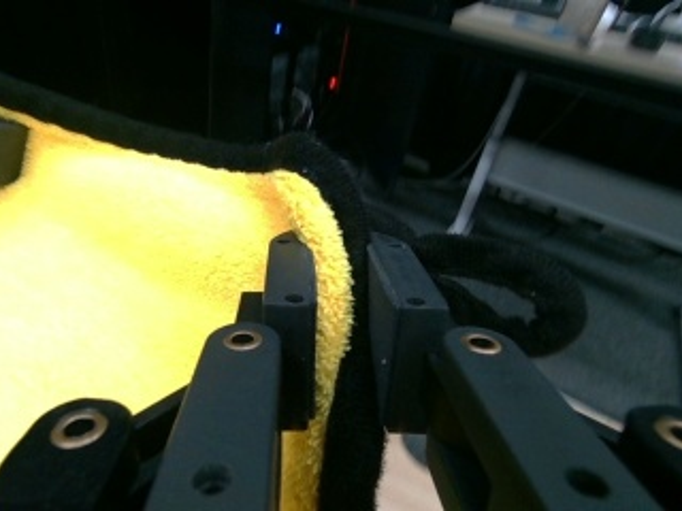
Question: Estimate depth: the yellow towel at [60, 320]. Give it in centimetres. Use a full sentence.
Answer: The yellow towel at [60, 320] has a depth from the camera of 12.0 centimetres.

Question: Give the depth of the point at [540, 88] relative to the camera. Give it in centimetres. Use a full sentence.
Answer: The camera is separated from the point at [540, 88] by 154.9 centimetres.

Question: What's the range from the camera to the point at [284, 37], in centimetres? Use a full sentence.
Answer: Seen from the camera, the point at [284, 37] lies at a depth of 155.9 centimetres.

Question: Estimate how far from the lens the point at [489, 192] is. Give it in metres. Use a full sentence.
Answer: The camera sees the point at [489, 192] at a depth of 1.901 metres.

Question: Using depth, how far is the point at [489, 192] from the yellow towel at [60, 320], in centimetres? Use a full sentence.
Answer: The Euclidean distance from the point at [489, 192] to the yellow towel at [60, 320] measures 191.8 centimetres.

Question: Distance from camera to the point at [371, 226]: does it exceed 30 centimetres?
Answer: no

